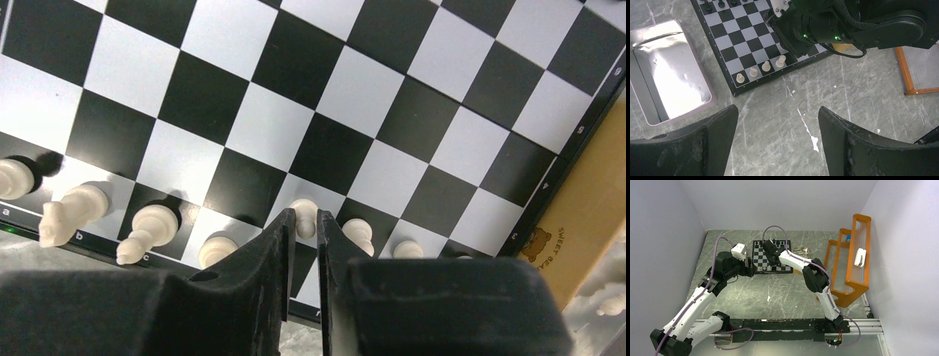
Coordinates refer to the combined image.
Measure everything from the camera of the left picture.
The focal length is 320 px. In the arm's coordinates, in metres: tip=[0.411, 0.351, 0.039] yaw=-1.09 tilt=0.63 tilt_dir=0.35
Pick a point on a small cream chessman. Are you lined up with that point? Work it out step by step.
Small cream chessman: at (303, 210)
Spot straight below the gripper: (305, 210)
Gap right in the image ≈ -0.001 m
Gap up in the image ≈ 0.000 m
Image right, in the arm's axes = (cos(yaw), sin(yaw)) = (cos(-1.09), sin(-1.09)) = (0.462, -0.887)
Image up, in the arm's axes = (-sin(yaw), cos(yaw)) = (0.887, 0.462)
Move = gap right × image right + gap up × image up = -0.001 × (0.462, -0.887) + 0.000 × (0.887, 0.462) = (0.000, 0.001) m
New position = tip + move = (0.411, 0.351) + (0.000, 0.001) = (0.411, 0.352) m
Length of the move = √(0.000² + 0.001²) = 0.001 m
Lined up (within 0.02 m)? 0.001 < 0.02, so yes
